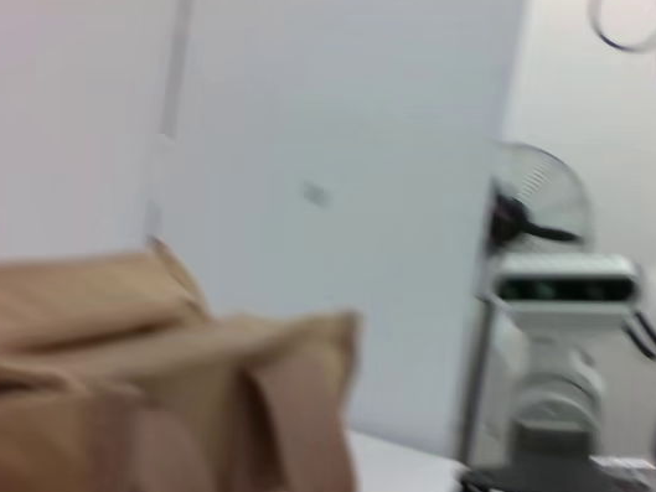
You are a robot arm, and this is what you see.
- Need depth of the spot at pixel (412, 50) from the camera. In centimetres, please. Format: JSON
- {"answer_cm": 87.2}
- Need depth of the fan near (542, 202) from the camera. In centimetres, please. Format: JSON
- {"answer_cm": 266.1}
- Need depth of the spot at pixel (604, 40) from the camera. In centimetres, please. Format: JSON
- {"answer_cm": 249.3}
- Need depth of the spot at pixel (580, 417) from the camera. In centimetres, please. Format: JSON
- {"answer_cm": 50.1}
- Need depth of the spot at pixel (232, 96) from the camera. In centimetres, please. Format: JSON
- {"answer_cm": 92.0}
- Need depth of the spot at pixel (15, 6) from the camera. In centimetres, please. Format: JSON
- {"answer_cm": 62.3}
